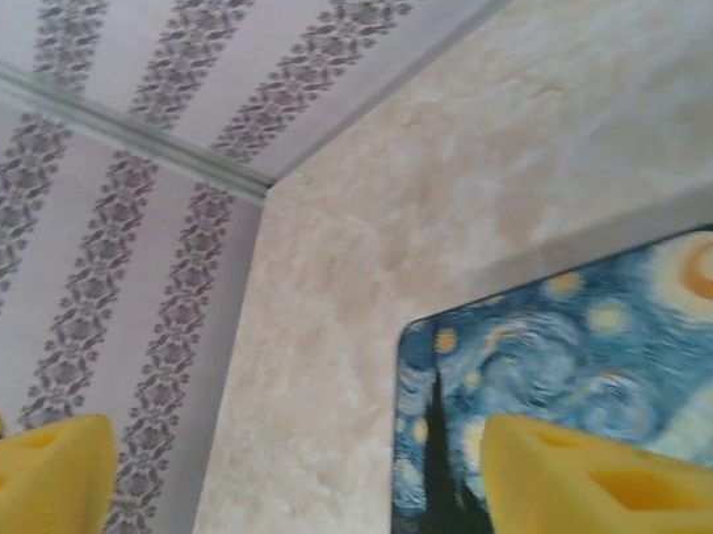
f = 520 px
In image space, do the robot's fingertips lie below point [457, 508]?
No.

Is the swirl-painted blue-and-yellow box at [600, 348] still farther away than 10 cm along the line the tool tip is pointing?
No.

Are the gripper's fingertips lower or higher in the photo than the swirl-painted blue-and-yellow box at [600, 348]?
Lower.

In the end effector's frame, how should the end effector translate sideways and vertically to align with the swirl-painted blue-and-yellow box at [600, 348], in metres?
Right 0.11 m, down 0.05 m.

